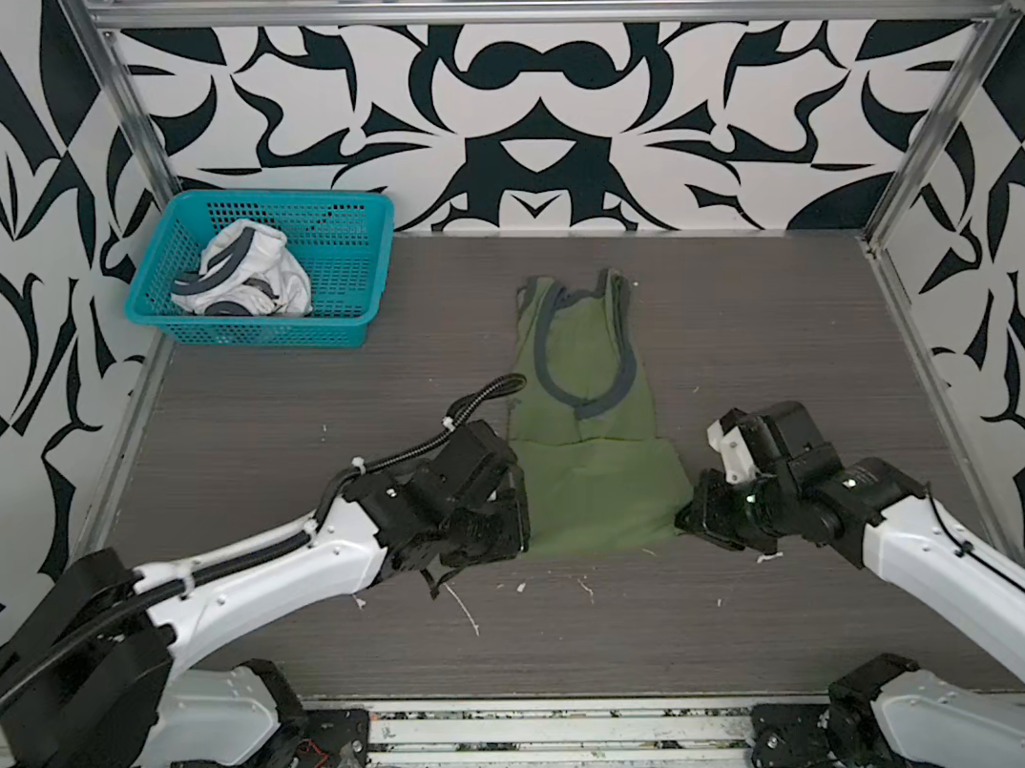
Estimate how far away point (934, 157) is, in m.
1.119
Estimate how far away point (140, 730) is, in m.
0.449
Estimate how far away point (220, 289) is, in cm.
99.6
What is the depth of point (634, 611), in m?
0.850
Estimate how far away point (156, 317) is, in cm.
105.2
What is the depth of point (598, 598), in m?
0.858
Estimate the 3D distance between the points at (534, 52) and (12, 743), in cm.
93.3
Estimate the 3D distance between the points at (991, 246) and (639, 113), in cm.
52.3
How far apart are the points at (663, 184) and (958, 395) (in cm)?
54.9
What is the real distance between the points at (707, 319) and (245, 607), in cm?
84.6
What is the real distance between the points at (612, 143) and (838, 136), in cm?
35.5
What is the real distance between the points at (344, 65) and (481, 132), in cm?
22.3
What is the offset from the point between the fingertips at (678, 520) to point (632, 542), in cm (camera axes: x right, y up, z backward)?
-5.4, -2.3, 0.7
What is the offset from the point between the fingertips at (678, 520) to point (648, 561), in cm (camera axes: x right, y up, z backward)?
-2.3, -6.7, -5.7
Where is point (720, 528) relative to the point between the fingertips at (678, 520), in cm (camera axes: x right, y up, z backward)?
1.8, 2.3, 10.3
